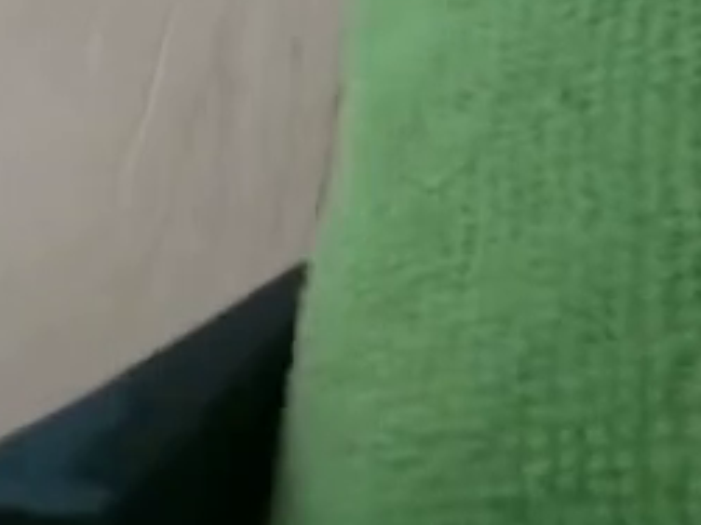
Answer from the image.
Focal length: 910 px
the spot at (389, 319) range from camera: 80 mm.
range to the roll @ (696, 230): 72 mm.
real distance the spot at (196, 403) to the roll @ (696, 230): 43 mm.
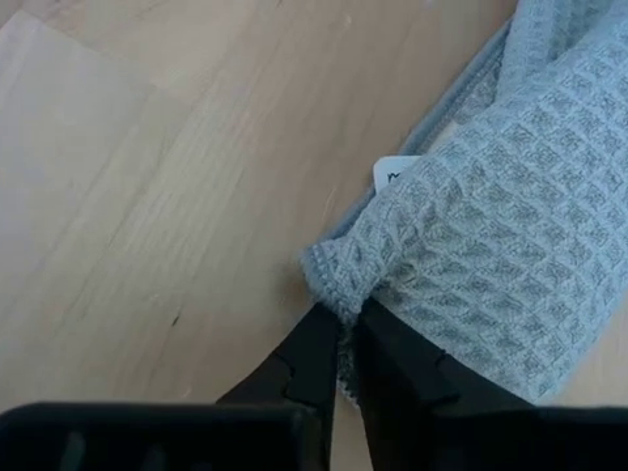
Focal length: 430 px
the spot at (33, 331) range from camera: 82 mm.
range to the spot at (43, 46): 93 mm.
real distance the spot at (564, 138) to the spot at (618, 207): 22 mm.
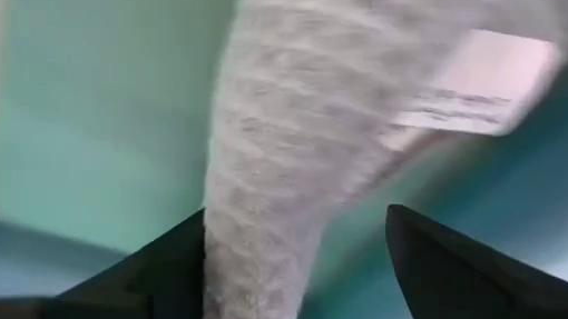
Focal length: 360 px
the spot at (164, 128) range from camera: 137 mm.
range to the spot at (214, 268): 83 mm.
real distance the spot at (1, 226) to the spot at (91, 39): 111 mm.
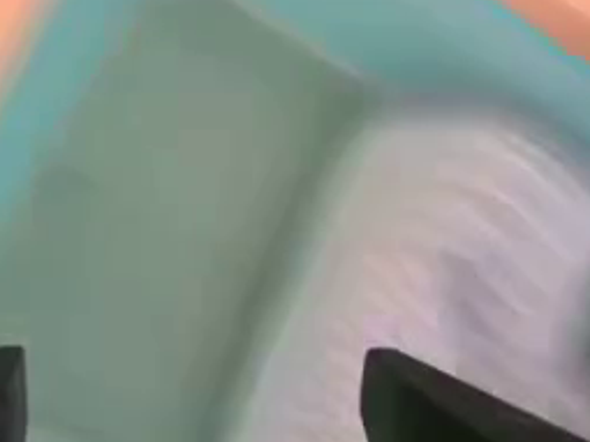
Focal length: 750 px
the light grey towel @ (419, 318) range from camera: 191 mm.
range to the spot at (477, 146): 192 mm.
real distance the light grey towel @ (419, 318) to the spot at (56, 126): 100 mm.
